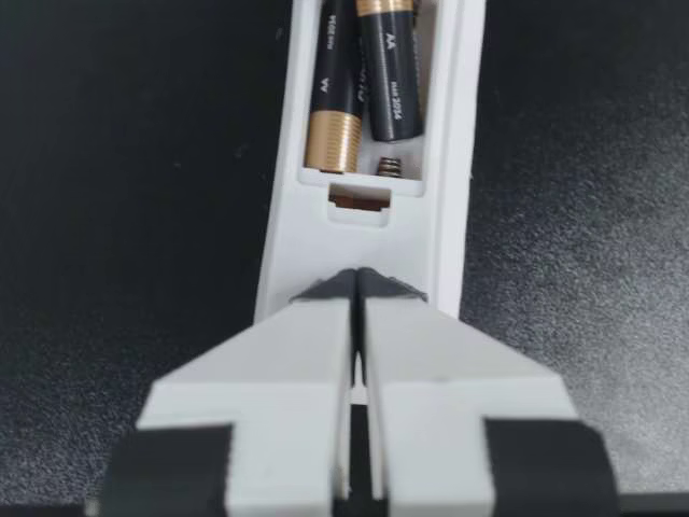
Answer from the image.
camera-to-point x=60, y=344 distance: 21.6 cm
camera range to the spring at x=391, y=168: 19.7 cm
point x=59, y=241 z-depth: 21.7 cm
point x=651, y=70 depth (from camera): 22.5 cm
camera depth of point x=39, y=123: 22.0 cm
